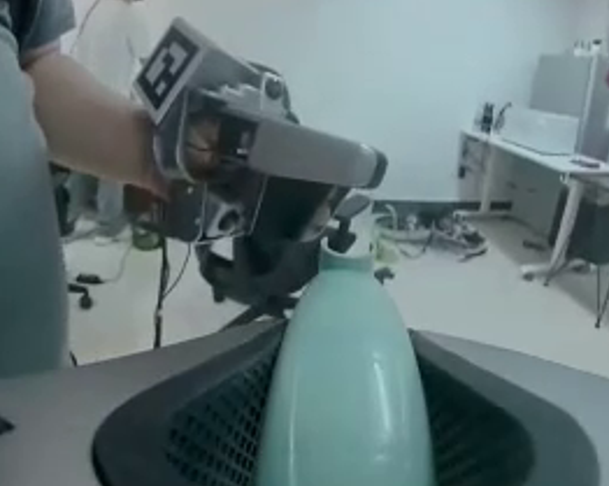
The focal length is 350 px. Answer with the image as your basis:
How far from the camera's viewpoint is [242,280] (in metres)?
1.40

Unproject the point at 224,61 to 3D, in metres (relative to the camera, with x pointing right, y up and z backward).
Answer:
(-0.058, 0.121, -0.219)

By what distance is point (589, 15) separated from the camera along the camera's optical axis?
243.6cm

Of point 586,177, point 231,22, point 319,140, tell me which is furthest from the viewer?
point 231,22

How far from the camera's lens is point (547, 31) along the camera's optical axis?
253.9 cm

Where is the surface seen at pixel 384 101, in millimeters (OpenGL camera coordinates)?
(683, 1195, -2789)

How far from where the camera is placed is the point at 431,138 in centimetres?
298.4

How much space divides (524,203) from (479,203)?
1.462ft

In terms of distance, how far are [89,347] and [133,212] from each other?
3.976ft

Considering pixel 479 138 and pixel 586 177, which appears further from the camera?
pixel 479 138

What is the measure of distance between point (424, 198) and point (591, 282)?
1.64 m

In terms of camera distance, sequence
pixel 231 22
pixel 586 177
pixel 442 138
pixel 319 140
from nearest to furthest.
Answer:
1. pixel 319 140
2. pixel 586 177
3. pixel 231 22
4. pixel 442 138

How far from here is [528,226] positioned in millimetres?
3098

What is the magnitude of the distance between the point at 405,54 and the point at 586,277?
2.36 metres

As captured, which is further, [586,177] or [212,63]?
[586,177]

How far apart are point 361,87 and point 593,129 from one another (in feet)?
7.10

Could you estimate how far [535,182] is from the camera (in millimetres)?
2905

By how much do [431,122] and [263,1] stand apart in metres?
1.81

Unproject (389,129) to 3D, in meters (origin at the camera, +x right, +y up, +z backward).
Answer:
(0.742, 0.978, -2.911)

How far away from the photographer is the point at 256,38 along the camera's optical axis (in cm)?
247.9

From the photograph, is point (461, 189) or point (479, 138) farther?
point (461, 189)

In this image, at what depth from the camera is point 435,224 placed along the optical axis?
2.80 meters

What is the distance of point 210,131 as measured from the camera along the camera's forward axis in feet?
0.72
